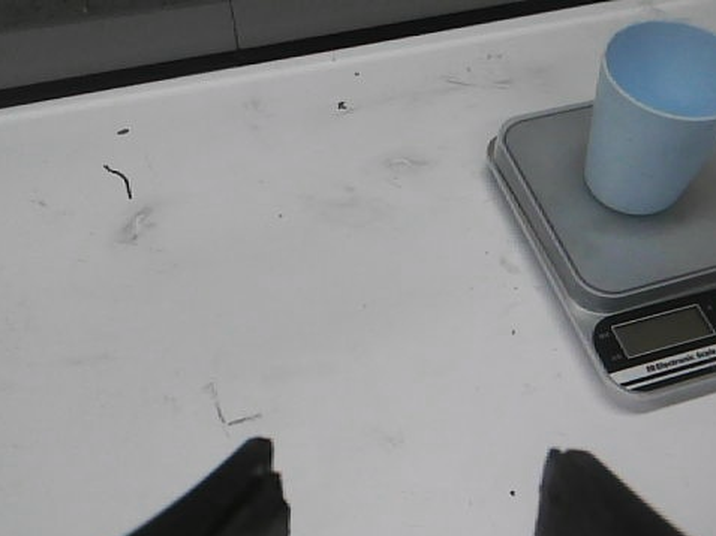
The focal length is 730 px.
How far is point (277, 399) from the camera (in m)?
0.390
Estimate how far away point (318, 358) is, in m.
0.405
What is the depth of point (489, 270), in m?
0.445
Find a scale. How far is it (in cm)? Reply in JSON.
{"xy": [689, 300], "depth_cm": 41.3}
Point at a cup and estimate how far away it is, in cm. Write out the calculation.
Pixel: (673, 89)
Opposite edges: (599, 78), (710, 152)
Span in pixels = √((710 - 599)² + (152 - 78)²) = 133 px
Actual span ≈ 6.8 cm
Distance = focal length × actual span / span in pixels = 730 × 6.8 / 133 = 37.3 cm
